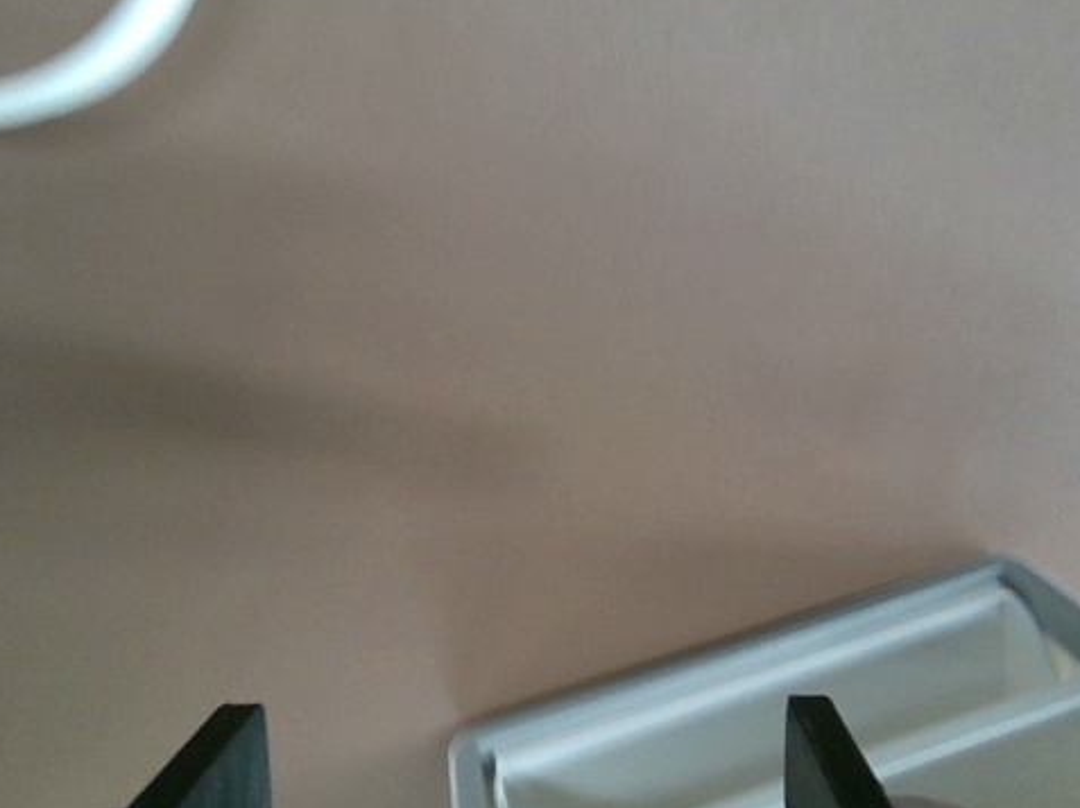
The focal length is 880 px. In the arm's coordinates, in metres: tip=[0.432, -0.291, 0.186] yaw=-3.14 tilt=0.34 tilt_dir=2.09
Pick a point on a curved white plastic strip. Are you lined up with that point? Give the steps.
Curved white plastic strip: pixel (143, 21)
Where the gripper would land: (470, 364)
Gap right in the picture: about -0.093 m
Gap up in the picture: about 0.125 m
Picture right, in the arm's axes = (cos(yaw), sin(yaw)) = (cos(-3.14), sin(-3.14)) = (-1.000, -0.002)
Picture up, in the arm's axes = (-sin(yaw), cos(yaw)) = (0.002, -1.000)
Move = gap right * picture right + gap up * picture up = -0.093 * (-1.000, -0.002) + 0.125 * (0.002, -1.000) = (0.093, -0.125) m
New position = tip + move = (0.432, -0.291) + (0.093, -0.125) = (0.525, -0.416) m
Length of the move = sqrt(0.093^2 + (-0.125)^2) = 0.156 m
Lined up (within 0.02 m)? 0.156 >= 0.02, so no
